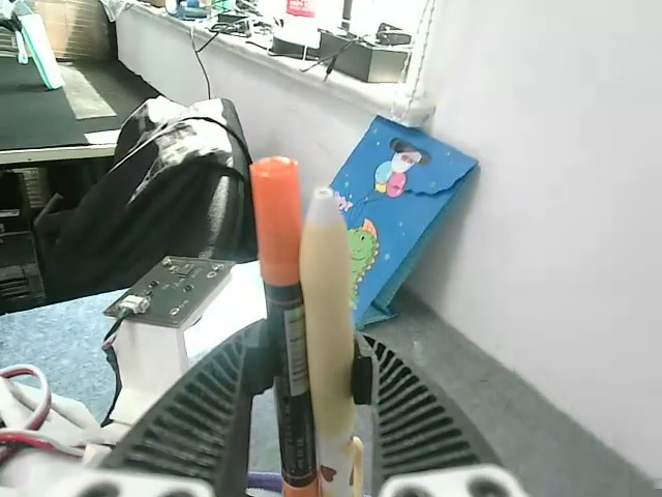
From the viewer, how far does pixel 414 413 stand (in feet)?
0.305

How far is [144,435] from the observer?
0.085 metres

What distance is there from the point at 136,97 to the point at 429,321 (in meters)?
1.066

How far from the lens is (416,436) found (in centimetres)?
8.8

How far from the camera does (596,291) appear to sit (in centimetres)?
47.1

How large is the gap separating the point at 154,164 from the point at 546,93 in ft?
1.770

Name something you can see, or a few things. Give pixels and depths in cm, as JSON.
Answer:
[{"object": "blue gift bag", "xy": [398, 217], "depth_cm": 59.6}, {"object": "orange-capped pen", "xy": [282, 310], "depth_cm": 11.5}]

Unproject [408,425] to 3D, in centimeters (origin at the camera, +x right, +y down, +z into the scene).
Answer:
(1.3, 3.4, 9.0)

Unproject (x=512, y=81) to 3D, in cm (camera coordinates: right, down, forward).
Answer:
(18.2, -17.8, 49.7)

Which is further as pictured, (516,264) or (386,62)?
(386,62)

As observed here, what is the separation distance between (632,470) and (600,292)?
180 mm

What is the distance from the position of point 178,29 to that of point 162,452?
1265mm

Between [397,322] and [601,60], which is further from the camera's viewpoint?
[397,322]

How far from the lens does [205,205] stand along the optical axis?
0.718 metres

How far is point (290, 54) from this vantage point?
2.697 ft

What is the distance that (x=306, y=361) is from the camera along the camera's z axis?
0.121 m

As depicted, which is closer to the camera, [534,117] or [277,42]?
[534,117]

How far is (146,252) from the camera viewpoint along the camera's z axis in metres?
0.740
